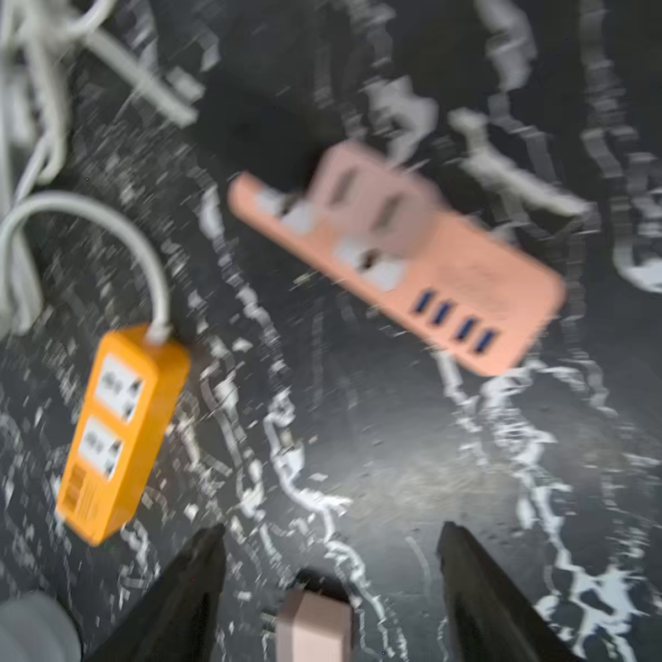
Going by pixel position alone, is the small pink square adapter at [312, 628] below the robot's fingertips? Yes.
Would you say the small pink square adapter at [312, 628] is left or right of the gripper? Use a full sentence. Horizontally, the small pink square adapter at [312, 628] is offset from the gripper to the left.
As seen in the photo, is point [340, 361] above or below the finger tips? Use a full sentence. In the photo, point [340, 361] is above the finger tips.
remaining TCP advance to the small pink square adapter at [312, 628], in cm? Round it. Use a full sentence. The approach-axis offset between the TCP and the small pink square adapter at [312, 628] is 7 cm.
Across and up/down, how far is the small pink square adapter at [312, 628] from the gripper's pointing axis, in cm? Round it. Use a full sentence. The sideways and vertical offset from the gripper's axis to the small pink square adapter at [312, 628] is 1 cm left and 17 cm down.
